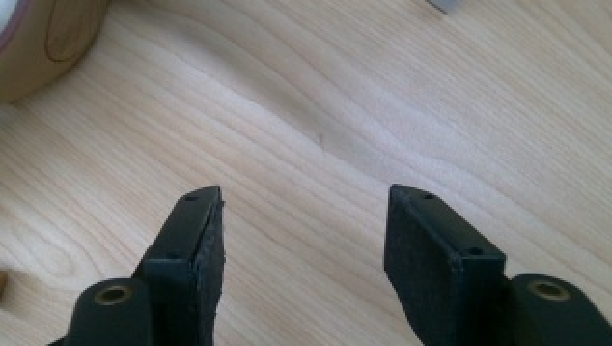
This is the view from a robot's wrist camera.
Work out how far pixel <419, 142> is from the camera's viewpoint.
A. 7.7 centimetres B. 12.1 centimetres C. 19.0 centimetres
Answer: C
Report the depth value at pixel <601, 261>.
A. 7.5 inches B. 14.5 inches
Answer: A
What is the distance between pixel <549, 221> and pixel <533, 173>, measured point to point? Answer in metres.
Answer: 0.022 metres.
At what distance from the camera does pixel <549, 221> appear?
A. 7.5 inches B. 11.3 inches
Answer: A
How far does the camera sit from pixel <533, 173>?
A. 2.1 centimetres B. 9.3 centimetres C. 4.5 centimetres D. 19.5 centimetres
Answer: D
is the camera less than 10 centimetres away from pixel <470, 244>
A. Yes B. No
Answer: A
